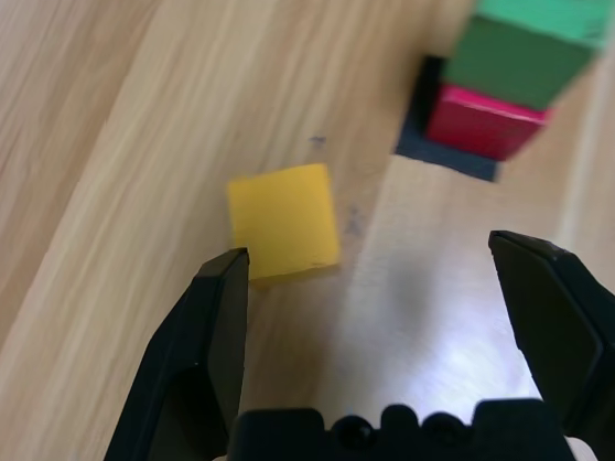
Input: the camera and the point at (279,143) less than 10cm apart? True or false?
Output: false
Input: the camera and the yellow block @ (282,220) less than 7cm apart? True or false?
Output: false
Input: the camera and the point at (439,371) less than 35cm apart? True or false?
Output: true
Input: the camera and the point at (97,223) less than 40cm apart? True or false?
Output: true
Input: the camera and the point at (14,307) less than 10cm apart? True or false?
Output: false
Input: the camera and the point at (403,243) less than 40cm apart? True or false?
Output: true
